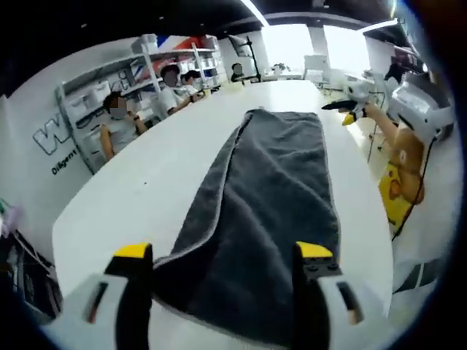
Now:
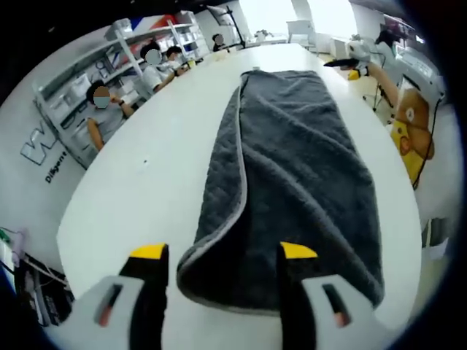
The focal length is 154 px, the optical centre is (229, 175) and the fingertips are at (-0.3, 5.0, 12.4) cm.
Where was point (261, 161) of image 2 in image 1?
[236, 202]
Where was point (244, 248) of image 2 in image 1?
[205, 272]
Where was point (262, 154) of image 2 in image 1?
[239, 195]
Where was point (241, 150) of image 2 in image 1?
[222, 190]
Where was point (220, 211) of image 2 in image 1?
[191, 239]
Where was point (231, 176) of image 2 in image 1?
[208, 211]
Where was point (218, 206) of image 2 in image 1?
[191, 234]
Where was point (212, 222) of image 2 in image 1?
[183, 246]
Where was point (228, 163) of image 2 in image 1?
[209, 200]
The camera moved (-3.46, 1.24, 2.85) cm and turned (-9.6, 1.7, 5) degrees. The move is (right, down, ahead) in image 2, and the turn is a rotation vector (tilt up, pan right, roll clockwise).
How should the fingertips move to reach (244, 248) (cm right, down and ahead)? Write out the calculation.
Match in image 1: (205, 272)
Lens distortion: too large to triangulate
Depth ≈ 17.4 cm
Right of the camera ≈ 1.9 cm
Down from the camera ≈ 9.0 cm
Offset = (right, down, depth) - fingertips = (1.9, 9.0, 17.4) - (-0.3, 5.0, 12.4) = (2.2, 4.0, 5.0) cm
Between the fingers? no
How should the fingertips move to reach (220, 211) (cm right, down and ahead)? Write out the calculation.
Match in image 1: (191, 239)
Lens distortion: too large to triangulate
Depth ≈ 21.8 cm
Right of the camera ≈ -1.2 cm
Down from the camera ≈ 5.3 cm
Offset = (right, down, depth) - fingertips = (-1.2, 5.3, 21.8) - (-0.3, 5.0, 12.4) = (-0.9, 0.3, 9.4) cm
Between the fingers? no
